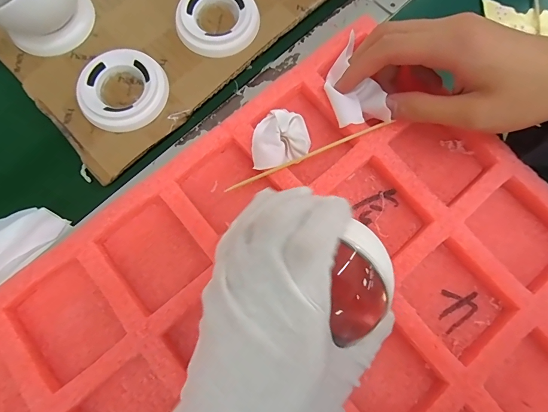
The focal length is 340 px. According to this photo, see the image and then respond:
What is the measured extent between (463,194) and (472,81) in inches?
3.13

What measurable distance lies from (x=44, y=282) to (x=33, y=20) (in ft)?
0.657

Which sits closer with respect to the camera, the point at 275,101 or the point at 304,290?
the point at 304,290

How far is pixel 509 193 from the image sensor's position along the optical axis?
0.259m

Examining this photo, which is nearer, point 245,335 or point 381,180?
point 245,335

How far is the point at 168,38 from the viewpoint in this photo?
29.3cm

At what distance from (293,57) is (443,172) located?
0.529 ft

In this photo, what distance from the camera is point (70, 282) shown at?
233mm

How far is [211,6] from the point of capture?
0.974 feet

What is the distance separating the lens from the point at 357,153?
0.250 m

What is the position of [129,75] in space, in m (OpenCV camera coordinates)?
(-0.123, -0.111, 0.285)

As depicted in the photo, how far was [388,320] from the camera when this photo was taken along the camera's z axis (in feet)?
0.675

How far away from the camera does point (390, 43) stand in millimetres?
221

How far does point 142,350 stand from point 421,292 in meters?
0.195

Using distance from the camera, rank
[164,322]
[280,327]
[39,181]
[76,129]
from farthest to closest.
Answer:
1. [39,181]
2. [76,129]
3. [164,322]
4. [280,327]

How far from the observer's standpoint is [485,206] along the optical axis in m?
0.256

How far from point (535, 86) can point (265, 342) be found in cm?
21.5

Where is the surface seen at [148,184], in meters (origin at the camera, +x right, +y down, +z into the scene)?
(-0.090, -0.016, 0.239)

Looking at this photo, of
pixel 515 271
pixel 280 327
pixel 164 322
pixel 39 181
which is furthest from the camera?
pixel 39 181

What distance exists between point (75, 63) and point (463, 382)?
38.2 centimetres

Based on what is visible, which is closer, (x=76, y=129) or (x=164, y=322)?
(x=164, y=322)

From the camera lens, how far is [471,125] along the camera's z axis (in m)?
0.220

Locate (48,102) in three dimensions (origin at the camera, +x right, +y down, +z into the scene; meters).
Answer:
(-0.187, -0.086, 0.278)
